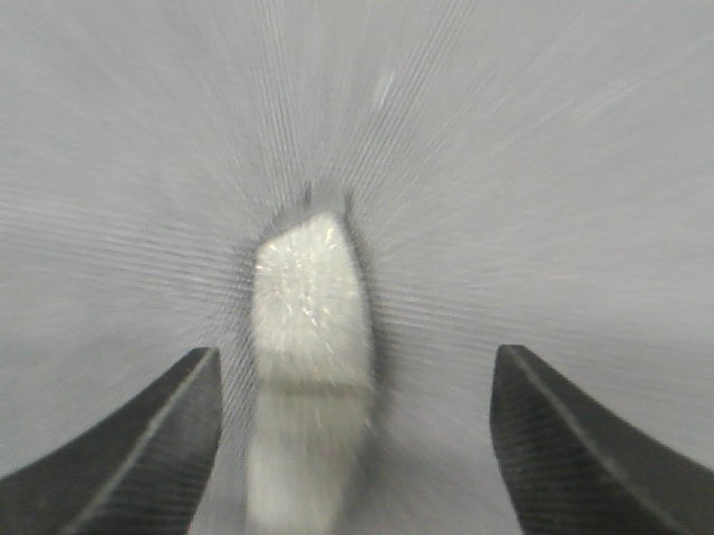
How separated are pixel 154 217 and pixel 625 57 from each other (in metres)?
0.158

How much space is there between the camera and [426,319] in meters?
0.180

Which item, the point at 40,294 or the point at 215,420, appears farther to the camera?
the point at 40,294

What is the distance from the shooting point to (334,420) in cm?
18.5

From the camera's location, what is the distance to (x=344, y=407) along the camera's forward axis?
18.5 cm

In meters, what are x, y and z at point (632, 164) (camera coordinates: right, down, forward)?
(0.086, -0.026, 0.172)

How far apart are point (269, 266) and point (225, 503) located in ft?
0.275

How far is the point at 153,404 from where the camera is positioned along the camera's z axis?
9.2 centimetres

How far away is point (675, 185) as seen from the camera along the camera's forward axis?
0.171m

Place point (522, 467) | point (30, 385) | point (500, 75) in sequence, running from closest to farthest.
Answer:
point (522, 467) < point (500, 75) < point (30, 385)

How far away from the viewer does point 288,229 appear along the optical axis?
181 mm

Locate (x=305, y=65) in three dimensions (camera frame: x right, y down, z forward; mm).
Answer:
(-16, -59, 176)

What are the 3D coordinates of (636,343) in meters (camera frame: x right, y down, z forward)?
(0.089, 0.030, 0.176)

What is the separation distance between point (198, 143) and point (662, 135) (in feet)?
0.480

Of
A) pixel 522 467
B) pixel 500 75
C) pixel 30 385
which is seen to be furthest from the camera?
pixel 30 385

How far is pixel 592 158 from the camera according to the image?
0.173m

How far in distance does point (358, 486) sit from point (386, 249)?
0.081 metres

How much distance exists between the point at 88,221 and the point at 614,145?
0.172m

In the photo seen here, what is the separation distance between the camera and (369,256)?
180 millimetres

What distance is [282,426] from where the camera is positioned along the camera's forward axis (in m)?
0.187

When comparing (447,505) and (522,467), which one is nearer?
(522,467)

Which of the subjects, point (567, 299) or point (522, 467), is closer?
point (522, 467)

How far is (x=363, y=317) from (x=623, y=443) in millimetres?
107
